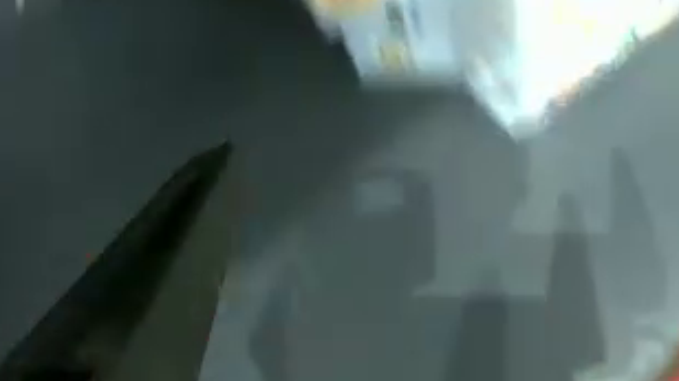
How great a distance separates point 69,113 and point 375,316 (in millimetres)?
176

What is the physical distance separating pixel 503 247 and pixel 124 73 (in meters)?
0.195

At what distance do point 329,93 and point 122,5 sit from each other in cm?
11.7

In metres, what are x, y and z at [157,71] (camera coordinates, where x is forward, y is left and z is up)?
(0.358, 0.080, 0.054)

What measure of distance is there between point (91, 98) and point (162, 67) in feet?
0.116

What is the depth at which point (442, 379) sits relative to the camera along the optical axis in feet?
0.894

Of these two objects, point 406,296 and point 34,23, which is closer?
point 406,296

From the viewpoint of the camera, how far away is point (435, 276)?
286mm

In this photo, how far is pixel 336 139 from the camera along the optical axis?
0.319 m

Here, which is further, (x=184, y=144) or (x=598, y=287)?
(x=184, y=144)

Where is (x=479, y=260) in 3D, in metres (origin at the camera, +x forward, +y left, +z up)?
(0.283, -0.055, -0.028)

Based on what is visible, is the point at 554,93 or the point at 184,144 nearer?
the point at 554,93

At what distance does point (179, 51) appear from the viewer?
0.358m

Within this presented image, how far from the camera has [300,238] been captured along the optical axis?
310mm

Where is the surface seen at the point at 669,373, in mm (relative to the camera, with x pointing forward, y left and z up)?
(247, -118, -66)

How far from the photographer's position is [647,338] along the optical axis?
0.253m

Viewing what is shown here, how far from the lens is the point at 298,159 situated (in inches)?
12.67

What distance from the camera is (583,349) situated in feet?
0.850

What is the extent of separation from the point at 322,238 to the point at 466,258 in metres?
0.060

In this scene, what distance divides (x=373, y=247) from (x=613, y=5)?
13.1cm

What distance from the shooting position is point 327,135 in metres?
0.321
